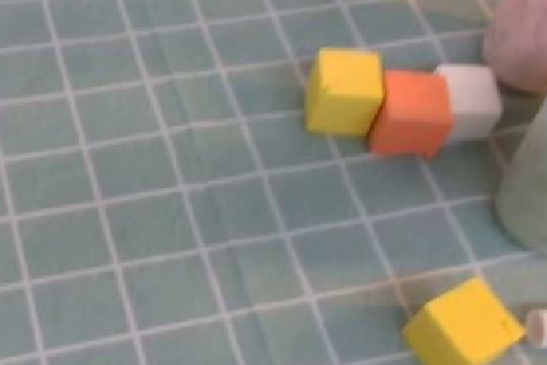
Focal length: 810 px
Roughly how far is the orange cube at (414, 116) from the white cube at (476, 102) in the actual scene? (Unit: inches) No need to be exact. 2
